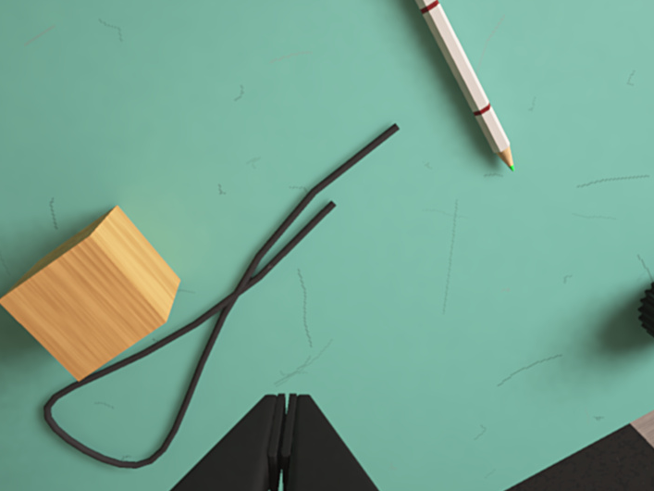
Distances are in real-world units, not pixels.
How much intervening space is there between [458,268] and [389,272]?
1.18 inches

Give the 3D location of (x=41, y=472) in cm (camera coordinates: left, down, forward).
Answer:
(12.9, 10.2, 26.3)

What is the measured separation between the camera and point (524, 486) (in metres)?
0.71

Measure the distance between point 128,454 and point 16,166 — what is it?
0.442 ft

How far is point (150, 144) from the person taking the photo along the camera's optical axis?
22.2 centimetres

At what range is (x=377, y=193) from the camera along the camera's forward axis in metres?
0.24

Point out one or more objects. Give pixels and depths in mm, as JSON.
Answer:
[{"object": "cube", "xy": [94, 294], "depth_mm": 198}, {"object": "pencil", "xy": [465, 76], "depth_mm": 219}]

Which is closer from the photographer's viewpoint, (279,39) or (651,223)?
(279,39)

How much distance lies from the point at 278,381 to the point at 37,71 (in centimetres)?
15.6

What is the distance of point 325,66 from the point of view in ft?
0.72

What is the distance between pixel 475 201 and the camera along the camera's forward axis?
24.3cm

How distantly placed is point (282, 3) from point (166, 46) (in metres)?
0.04

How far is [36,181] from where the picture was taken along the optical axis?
22.2 centimetres

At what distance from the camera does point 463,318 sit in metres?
0.26

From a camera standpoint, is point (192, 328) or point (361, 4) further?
point (192, 328)

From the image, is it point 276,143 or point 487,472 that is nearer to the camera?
point 276,143

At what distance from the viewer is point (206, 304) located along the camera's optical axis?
0.24 metres

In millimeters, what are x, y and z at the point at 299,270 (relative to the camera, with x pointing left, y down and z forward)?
(12, 10, 245)
